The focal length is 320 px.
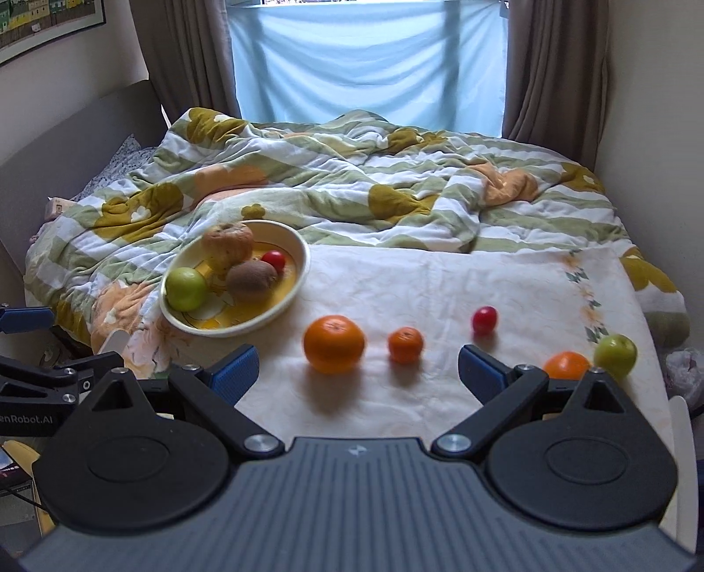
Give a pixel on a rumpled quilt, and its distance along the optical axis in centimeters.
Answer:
(352, 176), 85.3 centimeters

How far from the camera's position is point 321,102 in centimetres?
142.6

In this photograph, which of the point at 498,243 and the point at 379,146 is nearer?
the point at 498,243

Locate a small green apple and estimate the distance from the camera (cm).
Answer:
(615, 350), 24.2 cm

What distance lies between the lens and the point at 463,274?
0.389m

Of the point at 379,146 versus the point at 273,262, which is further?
the point at 379,146

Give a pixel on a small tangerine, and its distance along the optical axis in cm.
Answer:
[405, 344], 29.6 cm

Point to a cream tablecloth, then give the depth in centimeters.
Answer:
(440, 282), 38.2 centimeters

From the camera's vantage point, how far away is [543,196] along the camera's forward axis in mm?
826

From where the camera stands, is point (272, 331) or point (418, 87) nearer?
point (272, 331)

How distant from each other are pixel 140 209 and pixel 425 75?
126.9cm

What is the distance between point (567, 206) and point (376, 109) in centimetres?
98.7

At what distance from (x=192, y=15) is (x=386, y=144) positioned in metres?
1.075

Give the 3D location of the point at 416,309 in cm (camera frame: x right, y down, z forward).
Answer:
(6.7, 4.3, 35.5)

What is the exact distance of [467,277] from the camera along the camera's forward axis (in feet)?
1.263

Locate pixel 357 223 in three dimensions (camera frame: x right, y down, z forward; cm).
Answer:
(0.6, -11.3, 79.2)

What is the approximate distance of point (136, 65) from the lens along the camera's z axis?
112.6 centimetres

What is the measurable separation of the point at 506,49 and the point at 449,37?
263 mm

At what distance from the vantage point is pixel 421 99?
1.341 m

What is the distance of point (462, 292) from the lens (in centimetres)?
36.8

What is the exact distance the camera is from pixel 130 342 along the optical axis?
323 millimetres
